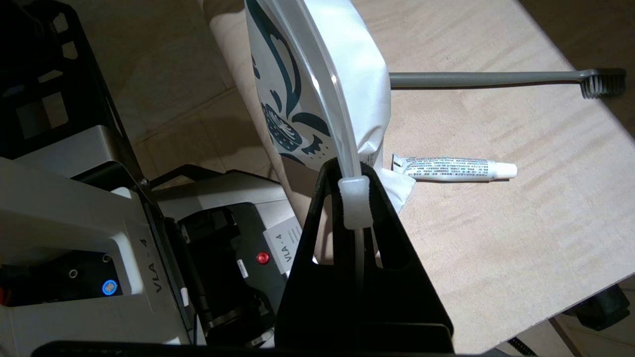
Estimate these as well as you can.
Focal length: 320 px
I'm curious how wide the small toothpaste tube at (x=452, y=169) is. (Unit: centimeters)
I'd estimate 1.5 centimeters.
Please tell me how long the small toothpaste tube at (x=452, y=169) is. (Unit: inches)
Probably 3.0 inches.
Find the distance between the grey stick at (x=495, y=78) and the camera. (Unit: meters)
Approximately 0.213 meters.
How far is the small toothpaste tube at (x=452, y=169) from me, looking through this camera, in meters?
It's 0.196 meters away.
